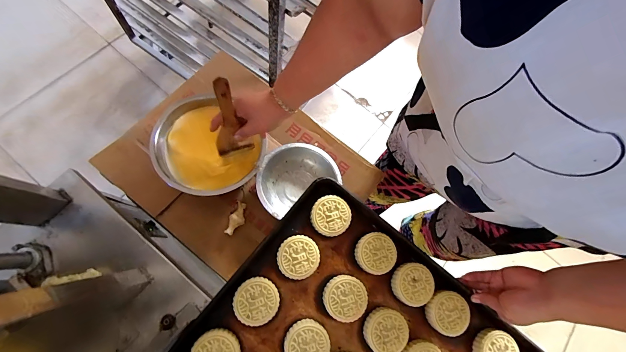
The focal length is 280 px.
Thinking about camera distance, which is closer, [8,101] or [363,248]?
[363,248]

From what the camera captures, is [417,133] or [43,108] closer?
[417,133]

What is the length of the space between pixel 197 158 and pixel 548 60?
1.946 feet

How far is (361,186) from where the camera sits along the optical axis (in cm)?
70.0

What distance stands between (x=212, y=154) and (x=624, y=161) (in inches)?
23.98

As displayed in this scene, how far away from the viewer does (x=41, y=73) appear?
1273 millimetres

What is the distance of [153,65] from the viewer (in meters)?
1.306

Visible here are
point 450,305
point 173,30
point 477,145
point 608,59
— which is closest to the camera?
point 608,59

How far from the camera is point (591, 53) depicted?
0.175 meters

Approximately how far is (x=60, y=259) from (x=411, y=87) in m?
1.403

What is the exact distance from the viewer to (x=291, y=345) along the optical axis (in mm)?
440

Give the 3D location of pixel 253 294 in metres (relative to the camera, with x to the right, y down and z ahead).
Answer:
(-0.096, 0.190, 0.451)

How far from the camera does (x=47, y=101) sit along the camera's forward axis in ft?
3.907

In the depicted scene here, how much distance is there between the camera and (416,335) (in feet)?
1.618

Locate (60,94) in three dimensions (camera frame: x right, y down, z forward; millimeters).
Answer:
(-1078, -348, 1192)

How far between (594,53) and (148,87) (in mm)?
1497

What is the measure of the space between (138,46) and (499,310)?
5.093ft

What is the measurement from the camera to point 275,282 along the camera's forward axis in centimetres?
48.1

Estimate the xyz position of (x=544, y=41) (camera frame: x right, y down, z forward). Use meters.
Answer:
(0.153, -0.089, 0.189)

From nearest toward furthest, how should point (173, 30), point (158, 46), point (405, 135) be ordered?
point (405, 135)
point (173, 30)
point (158, 46)

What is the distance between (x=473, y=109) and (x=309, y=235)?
0.339 m

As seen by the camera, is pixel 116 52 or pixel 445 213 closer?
pixel 445 213

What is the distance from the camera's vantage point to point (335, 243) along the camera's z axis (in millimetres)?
512
